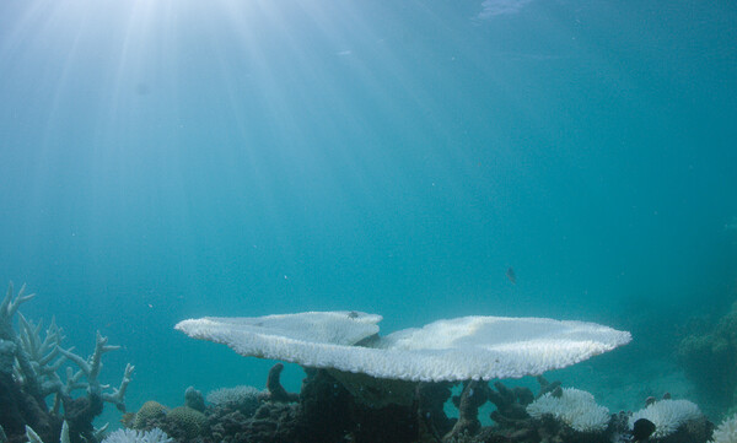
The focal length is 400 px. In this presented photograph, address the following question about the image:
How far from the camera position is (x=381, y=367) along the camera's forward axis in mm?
2484

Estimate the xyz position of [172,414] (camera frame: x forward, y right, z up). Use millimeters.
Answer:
(4367, -2115, -2082)

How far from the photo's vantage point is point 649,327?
2220 centimetres

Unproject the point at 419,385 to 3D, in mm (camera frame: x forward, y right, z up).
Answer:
(2900, 366, -1180)

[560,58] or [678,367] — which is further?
[560,58]

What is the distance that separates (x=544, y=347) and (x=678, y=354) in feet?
54.1

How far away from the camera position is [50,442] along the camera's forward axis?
4738 millimetres

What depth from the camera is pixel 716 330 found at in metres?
14.6

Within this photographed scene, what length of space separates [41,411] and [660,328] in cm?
2634

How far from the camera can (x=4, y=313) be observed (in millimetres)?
5848

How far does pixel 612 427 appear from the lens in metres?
3.47

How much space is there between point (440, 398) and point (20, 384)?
5478 millimetres

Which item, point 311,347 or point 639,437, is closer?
point 311,347

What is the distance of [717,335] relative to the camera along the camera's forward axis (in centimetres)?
1407

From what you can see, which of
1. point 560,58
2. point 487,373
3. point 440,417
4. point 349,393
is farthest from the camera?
point 560,58

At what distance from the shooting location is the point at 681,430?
3.81 m

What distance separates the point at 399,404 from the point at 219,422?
2.23 metres

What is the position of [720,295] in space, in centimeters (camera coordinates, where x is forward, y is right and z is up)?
(2509, 2183, -457)

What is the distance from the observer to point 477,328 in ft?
13.8

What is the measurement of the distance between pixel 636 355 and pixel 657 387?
4512 mm

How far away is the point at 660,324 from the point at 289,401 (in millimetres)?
24734

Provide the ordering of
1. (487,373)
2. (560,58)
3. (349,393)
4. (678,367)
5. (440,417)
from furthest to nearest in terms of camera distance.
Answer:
(560,58), (678,367), (440,417), (349,393), (487,373)

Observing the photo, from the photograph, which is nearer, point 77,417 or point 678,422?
point 678,422
